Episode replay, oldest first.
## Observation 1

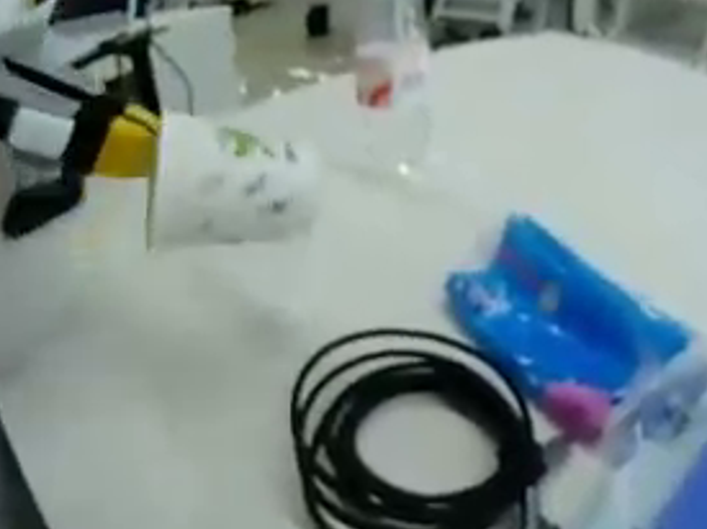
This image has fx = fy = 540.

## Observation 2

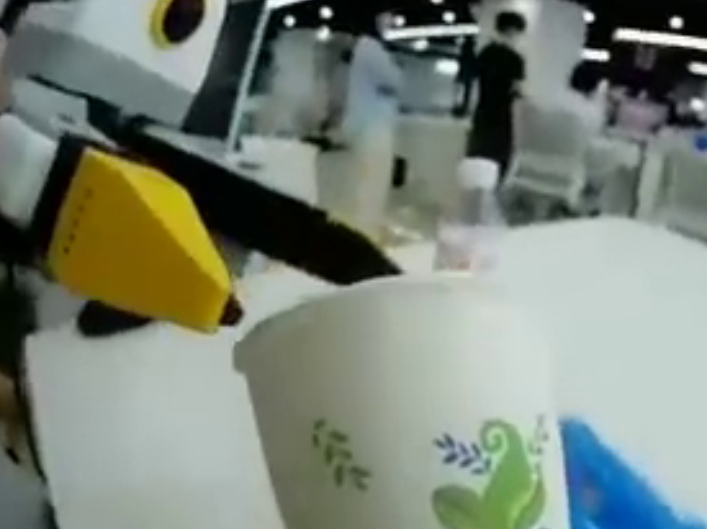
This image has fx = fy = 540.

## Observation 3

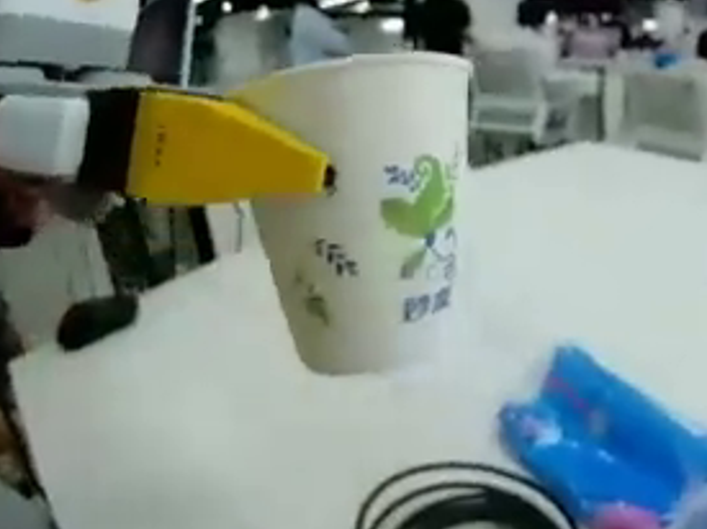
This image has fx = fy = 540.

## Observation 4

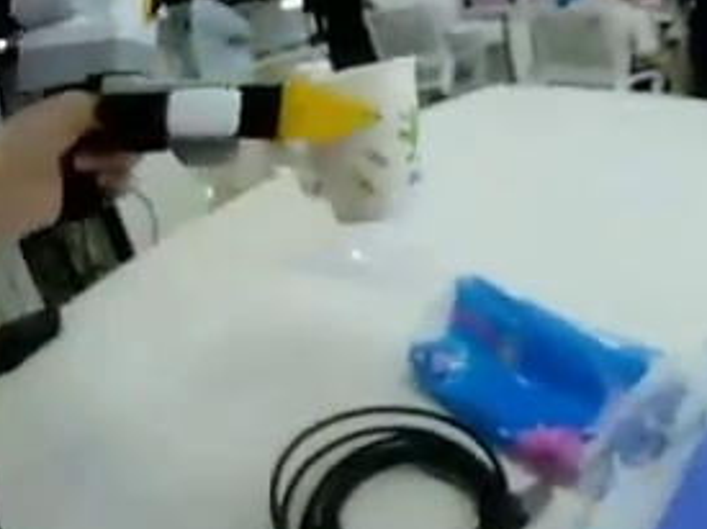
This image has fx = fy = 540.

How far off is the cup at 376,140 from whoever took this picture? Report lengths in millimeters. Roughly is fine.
272 mm.
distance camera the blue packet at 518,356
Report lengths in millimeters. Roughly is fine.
284 mm.
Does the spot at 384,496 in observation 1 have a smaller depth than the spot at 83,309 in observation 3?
Yep.
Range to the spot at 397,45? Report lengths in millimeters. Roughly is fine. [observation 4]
2885 mm.
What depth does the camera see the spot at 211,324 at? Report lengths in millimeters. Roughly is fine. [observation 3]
510 mm.
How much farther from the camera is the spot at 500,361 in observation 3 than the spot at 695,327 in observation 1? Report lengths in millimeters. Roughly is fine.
101 mm.
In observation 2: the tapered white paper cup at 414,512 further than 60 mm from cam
Yep.
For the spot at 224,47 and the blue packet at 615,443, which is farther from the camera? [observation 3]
The spot at 224,47.
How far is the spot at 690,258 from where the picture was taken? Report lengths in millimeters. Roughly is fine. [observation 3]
517 mm.
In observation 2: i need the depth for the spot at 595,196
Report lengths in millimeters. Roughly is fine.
3061 mm.
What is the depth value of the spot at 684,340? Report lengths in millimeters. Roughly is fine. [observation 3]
370 mm.
